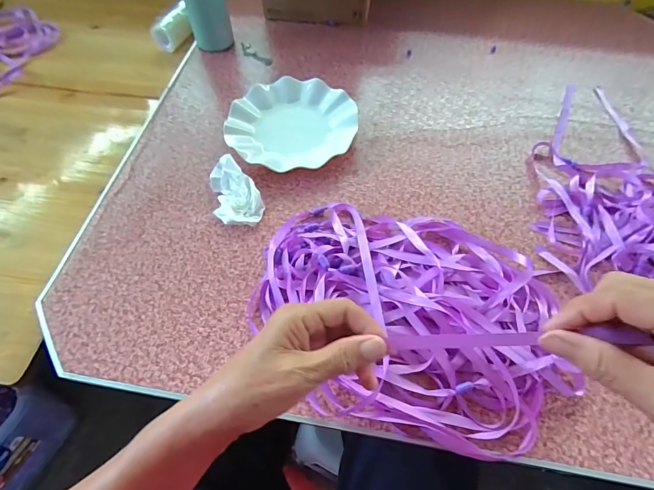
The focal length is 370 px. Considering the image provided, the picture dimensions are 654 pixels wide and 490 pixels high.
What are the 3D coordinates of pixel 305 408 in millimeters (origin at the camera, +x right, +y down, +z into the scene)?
(-21, 156, 350)

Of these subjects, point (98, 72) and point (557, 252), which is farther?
point (98, 72)

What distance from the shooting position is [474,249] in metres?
0.43

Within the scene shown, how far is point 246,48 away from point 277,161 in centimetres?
28.6

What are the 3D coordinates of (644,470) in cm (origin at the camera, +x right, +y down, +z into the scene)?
(27.5, 19.6, 31.9)

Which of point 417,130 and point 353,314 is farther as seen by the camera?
point 417,130

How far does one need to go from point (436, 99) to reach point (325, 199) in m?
0.26

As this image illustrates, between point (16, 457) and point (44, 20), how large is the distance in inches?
36.57

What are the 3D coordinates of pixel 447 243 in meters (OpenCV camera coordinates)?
(0.144, -0.002, 0.443)

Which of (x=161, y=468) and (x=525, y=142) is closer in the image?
(x=161, y=468)

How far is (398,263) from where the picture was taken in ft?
1.34

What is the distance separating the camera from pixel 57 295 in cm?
40.5

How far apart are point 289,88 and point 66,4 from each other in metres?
0.53

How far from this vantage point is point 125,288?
41.5cm

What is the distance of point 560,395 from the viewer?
13.87 inches

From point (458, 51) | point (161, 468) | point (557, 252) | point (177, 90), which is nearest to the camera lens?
point (161, 468)

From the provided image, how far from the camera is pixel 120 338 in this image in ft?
1.26

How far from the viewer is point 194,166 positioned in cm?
50.5

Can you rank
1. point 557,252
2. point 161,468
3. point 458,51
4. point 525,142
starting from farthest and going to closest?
1. point 458,51
2. point 525,142
3. point 557,252
4. point 161,468

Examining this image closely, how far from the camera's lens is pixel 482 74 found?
0.61 metres

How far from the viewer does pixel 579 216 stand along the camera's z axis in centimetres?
44.3

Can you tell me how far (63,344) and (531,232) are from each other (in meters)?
0.54

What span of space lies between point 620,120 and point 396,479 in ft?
1.92
